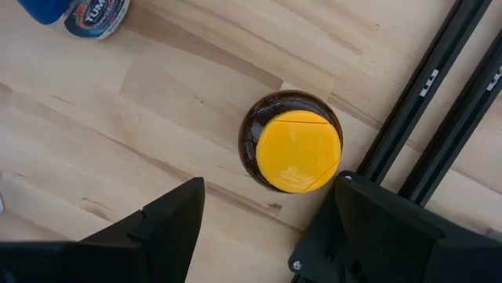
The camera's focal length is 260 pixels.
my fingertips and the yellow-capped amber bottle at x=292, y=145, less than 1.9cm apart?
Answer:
no
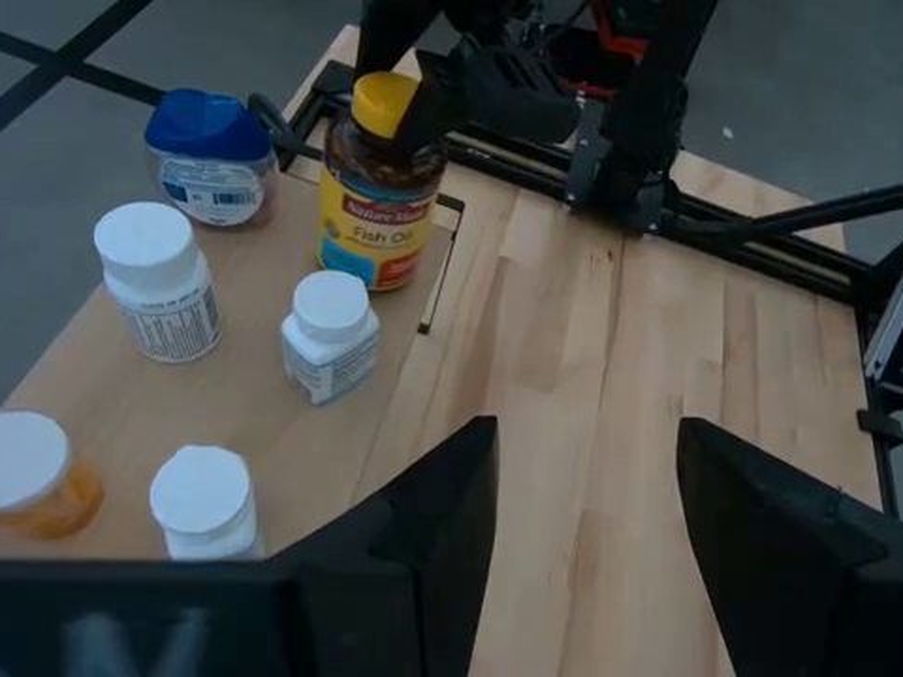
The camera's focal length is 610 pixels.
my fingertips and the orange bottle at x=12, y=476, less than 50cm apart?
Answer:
yes
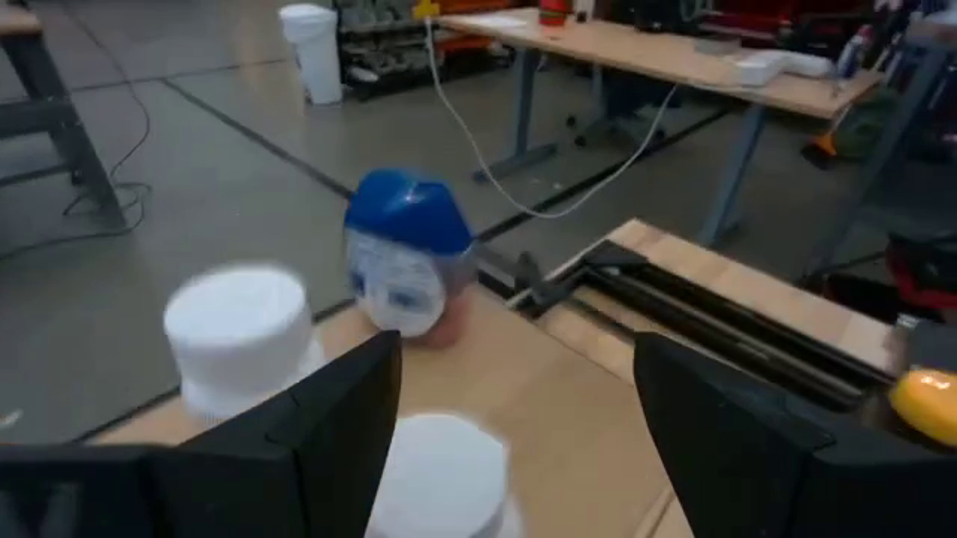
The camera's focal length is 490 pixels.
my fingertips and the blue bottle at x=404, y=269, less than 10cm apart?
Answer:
no
